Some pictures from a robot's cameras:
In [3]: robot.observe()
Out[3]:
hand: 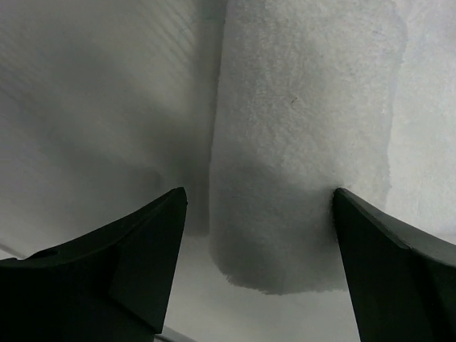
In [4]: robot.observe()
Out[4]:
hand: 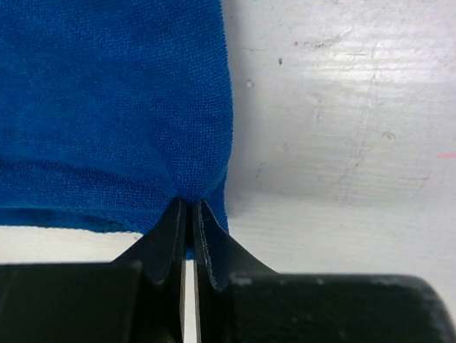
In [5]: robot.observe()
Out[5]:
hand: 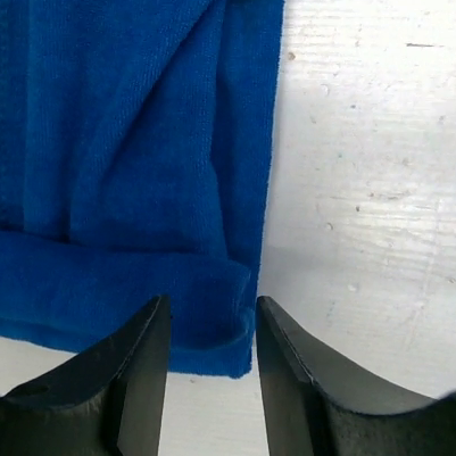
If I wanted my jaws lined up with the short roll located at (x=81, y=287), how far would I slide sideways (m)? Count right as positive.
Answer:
-0.054
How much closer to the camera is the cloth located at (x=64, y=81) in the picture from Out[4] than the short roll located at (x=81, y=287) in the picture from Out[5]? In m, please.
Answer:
0.047
